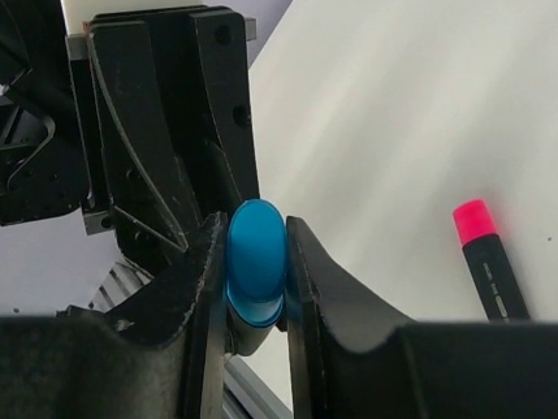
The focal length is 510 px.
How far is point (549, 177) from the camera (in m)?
0.361
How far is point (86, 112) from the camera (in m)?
0.207
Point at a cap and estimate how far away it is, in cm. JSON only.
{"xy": [258, 250], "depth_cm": 12.2}
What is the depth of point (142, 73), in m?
0.186
